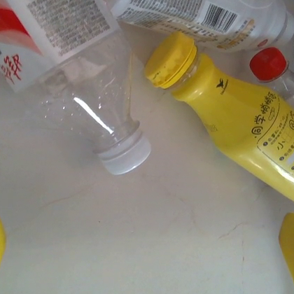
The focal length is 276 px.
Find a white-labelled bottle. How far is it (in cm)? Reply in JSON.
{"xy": [206, 0], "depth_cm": 18.5}
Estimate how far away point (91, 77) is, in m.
0.136
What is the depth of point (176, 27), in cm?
20.0
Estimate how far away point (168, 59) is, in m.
0.190
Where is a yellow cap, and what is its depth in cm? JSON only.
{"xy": [170, 60], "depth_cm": 19.0}
